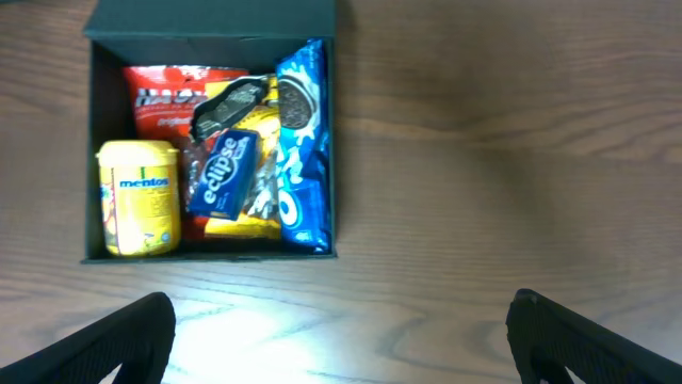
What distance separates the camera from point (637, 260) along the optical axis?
1.202 ft

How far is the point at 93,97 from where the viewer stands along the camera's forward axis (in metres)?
0.271

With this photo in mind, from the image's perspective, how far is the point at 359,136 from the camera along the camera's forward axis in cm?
36.0

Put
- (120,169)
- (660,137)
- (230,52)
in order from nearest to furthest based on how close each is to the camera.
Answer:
(120,169) < (230,52) < (660,137)

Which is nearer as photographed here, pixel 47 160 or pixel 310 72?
pixel 310 72

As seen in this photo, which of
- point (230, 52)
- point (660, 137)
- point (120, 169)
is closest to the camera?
point (120, 169)

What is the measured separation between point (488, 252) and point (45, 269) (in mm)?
444

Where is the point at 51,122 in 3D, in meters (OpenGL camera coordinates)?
(-0.288, 0.068, -0.344)

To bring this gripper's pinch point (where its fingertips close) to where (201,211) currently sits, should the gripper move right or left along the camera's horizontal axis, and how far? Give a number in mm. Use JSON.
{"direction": "left", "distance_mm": 108}

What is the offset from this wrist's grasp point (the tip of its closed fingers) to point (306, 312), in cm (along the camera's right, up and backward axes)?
(-3.1, -8.7, -25.1)

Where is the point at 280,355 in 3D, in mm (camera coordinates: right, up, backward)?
(-57, -164, -342)

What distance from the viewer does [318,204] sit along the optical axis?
27.9 centimetres

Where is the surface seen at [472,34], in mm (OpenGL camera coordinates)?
(146, 168, -372)

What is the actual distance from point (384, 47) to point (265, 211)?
0.701ft

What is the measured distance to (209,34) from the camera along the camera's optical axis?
273 mm

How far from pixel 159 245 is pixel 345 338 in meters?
0.197

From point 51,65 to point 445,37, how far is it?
1.343 ft

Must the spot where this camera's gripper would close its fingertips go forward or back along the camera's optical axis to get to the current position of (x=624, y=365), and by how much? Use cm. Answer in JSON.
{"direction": "back", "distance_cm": 3.7}

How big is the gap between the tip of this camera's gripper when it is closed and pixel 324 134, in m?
0.208

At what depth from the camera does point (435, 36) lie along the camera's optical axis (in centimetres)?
37.0

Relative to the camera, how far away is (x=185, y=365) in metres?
0.336

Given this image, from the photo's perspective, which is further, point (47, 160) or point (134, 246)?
point (47, 160)

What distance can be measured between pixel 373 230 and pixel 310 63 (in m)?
0.173

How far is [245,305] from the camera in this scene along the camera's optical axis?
343 mm

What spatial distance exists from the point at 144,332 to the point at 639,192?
0.474 m

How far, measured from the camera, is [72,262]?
33.7 centimetres

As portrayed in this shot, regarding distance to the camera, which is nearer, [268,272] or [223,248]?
[223,248]
